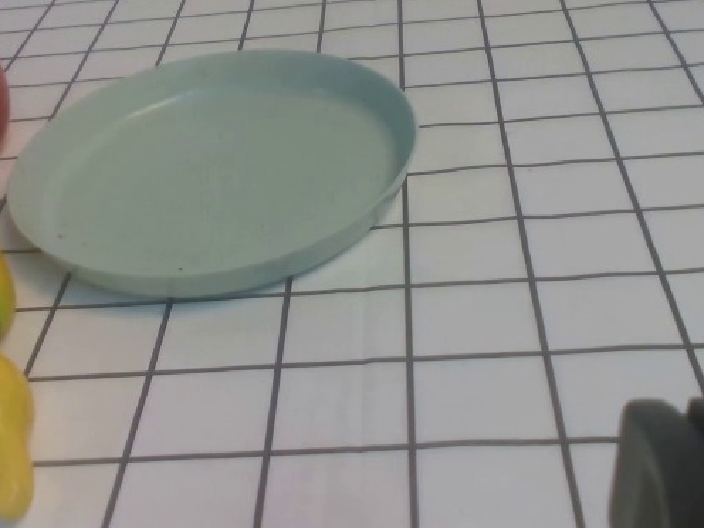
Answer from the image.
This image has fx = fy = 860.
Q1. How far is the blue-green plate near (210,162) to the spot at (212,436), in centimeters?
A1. roughly 16.2cm

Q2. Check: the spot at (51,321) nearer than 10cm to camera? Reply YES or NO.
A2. NO

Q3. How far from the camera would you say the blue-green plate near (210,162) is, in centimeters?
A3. roughly 40.5cm

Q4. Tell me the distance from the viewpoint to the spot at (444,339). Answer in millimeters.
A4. roughly 305mm

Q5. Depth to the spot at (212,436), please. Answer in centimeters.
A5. roughly 28.4cm

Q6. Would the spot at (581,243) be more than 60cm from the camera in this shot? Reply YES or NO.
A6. NO

